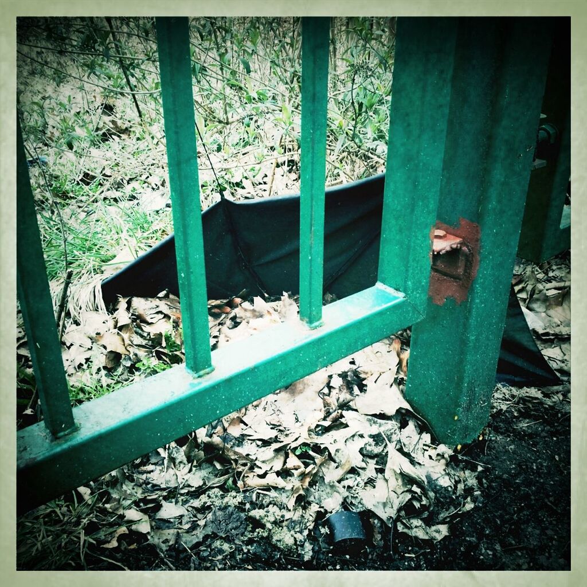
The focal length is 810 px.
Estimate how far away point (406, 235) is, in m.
0.944
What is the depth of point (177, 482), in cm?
109.9
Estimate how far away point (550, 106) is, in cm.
126.4
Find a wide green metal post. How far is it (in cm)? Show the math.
Pixel: (479, 220)
Edges: (446, 441), (508, 18)
Size in the image = sqrt((508 - 446)^2 + (441 - 18)^2) = 428 px
Real size ≈ 52.0 cm
Distance = focal length * real size / size in the image = 810 * 52.0 / 428 = 98.4 cm
